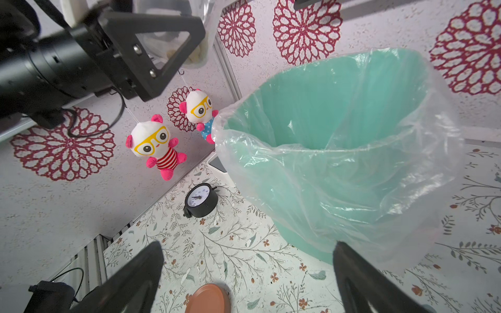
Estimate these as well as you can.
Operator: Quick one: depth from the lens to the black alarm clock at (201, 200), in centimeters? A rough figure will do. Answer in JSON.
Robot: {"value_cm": 49}
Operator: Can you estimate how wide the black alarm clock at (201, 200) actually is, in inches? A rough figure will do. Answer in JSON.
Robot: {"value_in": 4}
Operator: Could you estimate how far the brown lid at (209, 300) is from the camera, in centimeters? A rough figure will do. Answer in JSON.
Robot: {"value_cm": 32}
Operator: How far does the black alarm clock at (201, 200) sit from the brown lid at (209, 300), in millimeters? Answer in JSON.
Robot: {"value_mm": 224}
